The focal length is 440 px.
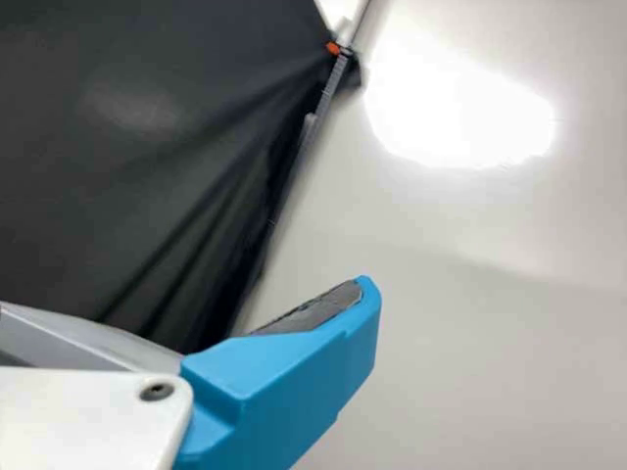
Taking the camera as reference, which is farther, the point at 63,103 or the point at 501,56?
the point at 501,56

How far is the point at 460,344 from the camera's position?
0.671 metres

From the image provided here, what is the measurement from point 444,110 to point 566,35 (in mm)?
220

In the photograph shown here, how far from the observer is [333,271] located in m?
0.797

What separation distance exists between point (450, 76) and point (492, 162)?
0.188 meters

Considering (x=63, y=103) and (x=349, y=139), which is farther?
(x=349, y=139)

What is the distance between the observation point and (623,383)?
573 mm

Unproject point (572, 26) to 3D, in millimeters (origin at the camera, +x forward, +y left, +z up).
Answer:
(727, -426, 341)

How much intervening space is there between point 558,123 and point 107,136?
66.0cm

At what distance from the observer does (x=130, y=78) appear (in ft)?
1.821

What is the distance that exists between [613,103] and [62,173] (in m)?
0.774

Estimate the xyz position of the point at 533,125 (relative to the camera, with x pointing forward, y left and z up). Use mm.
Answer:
(713, -353, 174)

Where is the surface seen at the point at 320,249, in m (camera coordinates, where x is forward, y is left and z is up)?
(0.822, -0.014, -0.028)

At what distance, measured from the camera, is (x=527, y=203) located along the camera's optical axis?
27.00 inches

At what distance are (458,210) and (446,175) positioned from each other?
6.6 centimetres

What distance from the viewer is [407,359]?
2.293 ft

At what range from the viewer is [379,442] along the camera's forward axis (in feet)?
2.233

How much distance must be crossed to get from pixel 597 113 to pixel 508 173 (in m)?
0.152

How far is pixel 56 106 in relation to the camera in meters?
0.497

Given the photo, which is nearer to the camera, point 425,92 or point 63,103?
point 63,103

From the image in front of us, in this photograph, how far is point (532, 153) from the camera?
70.3 cm
